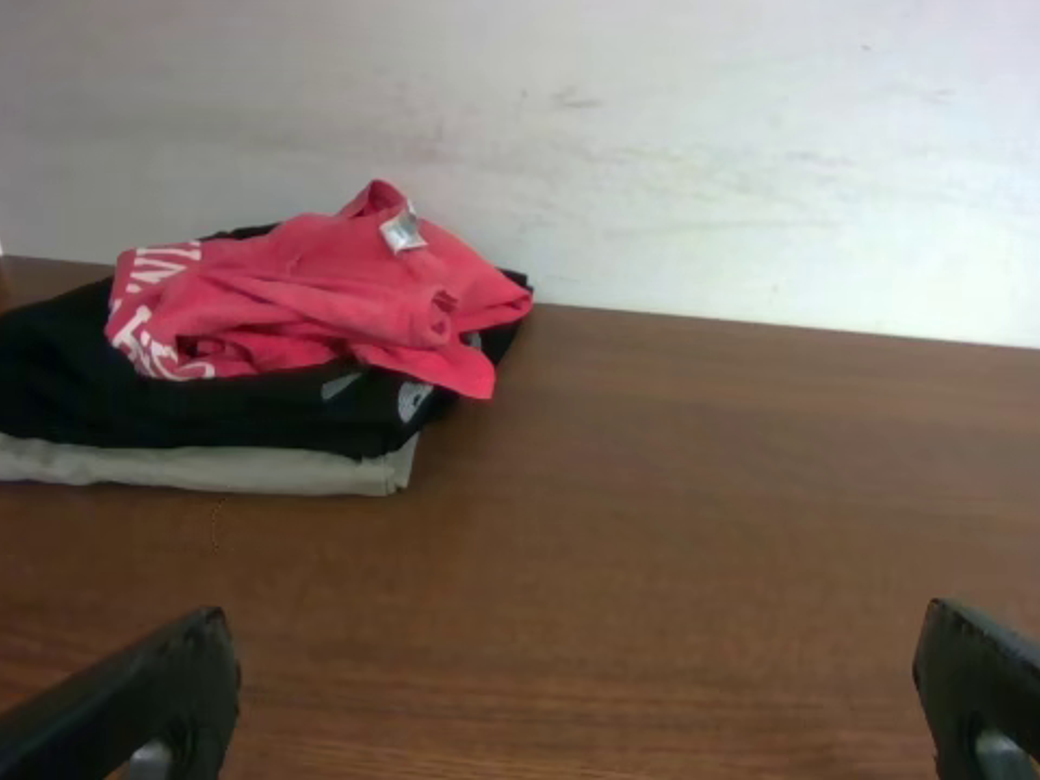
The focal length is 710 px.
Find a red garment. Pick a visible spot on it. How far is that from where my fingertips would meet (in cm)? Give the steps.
Where the fingertips would meet: pixel (575, 642), depth ≈ 9.5 cm
Red garment: pixel (289, 300), depth ≈ 39.9 cm
Forward = object depth − fingertip depth = 39.9 − 9.5 = 30.4 cm
Right of the fingertips ≈ -16.6 cm
Down from the fingertips ≈ -8.7 cm
Distance = √(forward² + right² + down²) = √(30.4² + (-16.6)² + (-8.7)²) = 35.7 cm
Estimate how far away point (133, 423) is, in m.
0.37
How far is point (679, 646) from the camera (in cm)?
31.4
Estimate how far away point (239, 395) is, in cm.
36.5
